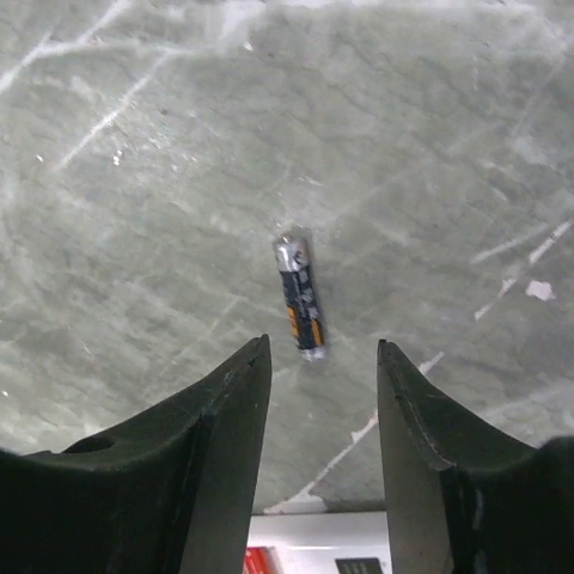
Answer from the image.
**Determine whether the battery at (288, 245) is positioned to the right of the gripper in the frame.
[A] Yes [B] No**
[B]

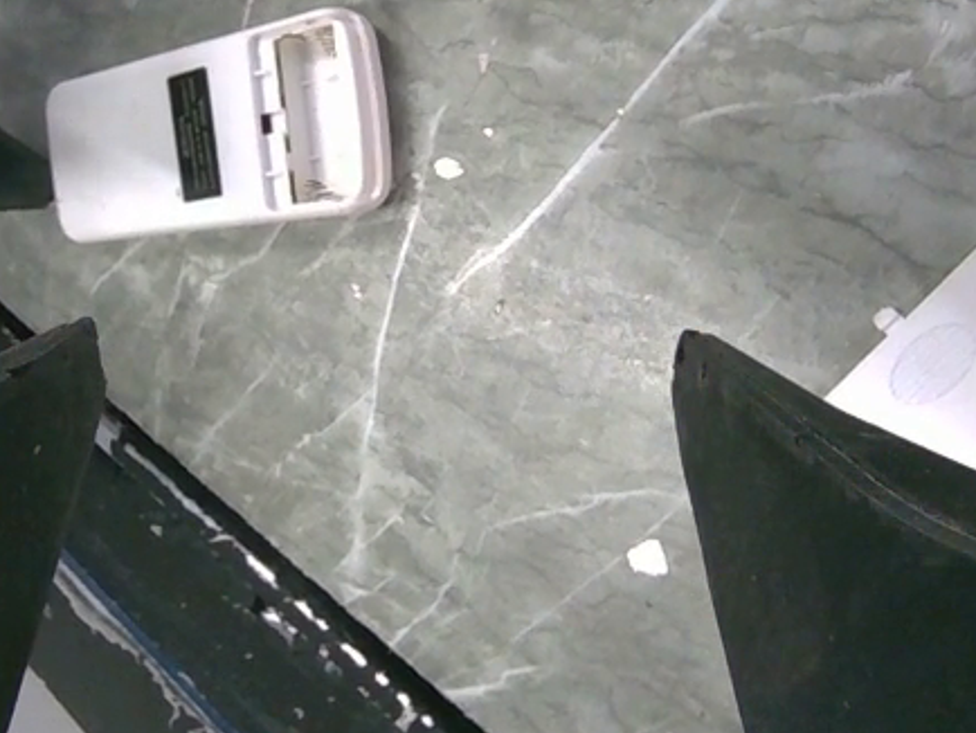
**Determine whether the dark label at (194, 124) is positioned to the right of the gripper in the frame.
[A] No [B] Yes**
[A]

